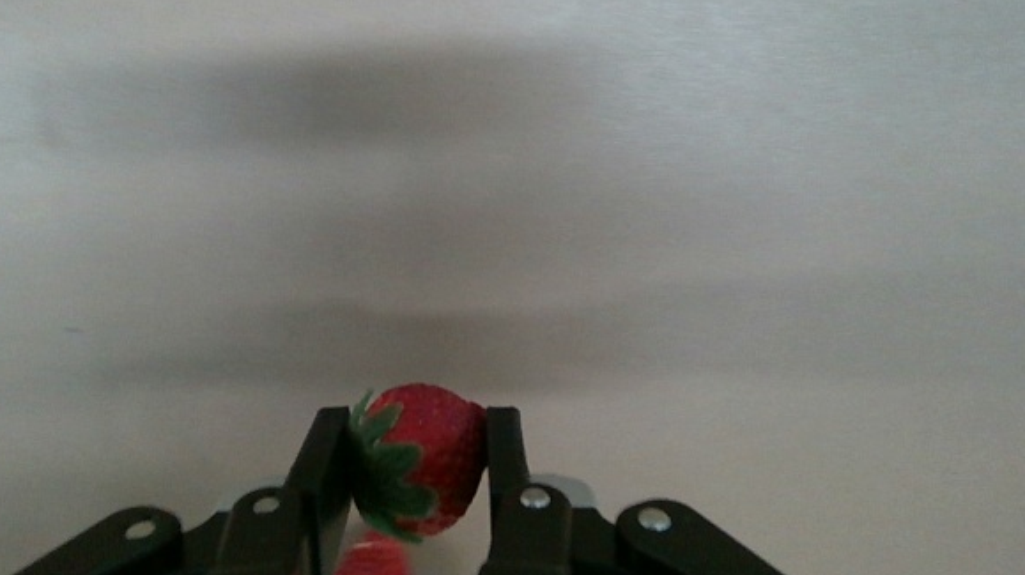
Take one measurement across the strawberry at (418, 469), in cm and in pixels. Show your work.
Real size ≈ 3.2 cm
Opposite edges: (418, 384), (418, 540)
Size in pixels = 540 − 384 = 156 px
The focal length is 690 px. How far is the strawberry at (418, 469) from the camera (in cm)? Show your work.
Distance = focal length × real size / size in pixels = 690 × 3.2 / 156 = 14.2 cm
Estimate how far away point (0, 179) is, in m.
0.233
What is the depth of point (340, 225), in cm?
22.6
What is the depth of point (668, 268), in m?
0.219
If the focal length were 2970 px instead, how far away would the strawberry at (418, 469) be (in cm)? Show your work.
Distance = focal length × real size / size in pixels = 2970 × 3.2 / 156 = 60.9 cm
